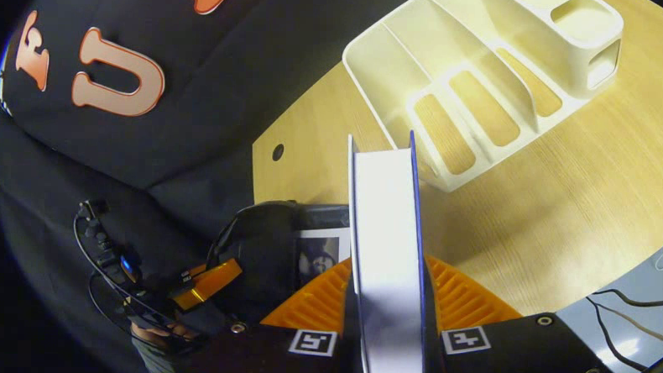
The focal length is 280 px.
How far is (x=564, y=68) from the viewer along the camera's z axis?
0.655 feet

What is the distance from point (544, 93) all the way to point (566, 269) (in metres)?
0.28

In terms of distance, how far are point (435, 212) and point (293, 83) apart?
57.7cm

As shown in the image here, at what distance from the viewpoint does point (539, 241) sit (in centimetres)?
24.6

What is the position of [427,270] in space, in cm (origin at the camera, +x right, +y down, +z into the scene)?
(4.6, 5.0, 12.3)

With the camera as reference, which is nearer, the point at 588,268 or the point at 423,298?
the point at 423,298

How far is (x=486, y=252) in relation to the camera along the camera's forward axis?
0.970ft

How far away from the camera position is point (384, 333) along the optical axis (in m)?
0.11

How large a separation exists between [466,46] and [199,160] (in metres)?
0.96

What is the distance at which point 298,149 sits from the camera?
2.343ft

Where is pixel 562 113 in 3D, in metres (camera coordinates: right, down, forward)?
(0.301, -0.100, 0.244)

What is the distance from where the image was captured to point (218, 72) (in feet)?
1.99

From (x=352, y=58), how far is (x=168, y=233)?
977 millimetres

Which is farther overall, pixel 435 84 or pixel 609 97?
pixel 435 84

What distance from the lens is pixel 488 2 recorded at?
0.837 feet

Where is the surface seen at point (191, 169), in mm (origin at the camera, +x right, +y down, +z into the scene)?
(-558, -56, 963)

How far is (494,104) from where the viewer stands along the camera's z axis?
1.076 feet

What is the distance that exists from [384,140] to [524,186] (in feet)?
0.91

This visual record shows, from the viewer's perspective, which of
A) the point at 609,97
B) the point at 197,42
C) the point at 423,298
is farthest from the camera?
the point at 197,42

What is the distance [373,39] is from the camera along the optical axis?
333 millimetres

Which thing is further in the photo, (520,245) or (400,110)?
(400,110)

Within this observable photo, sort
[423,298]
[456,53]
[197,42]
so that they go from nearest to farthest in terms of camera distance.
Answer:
[423,298], [456,53], [197,42]

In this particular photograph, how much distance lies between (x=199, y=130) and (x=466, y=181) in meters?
0.80
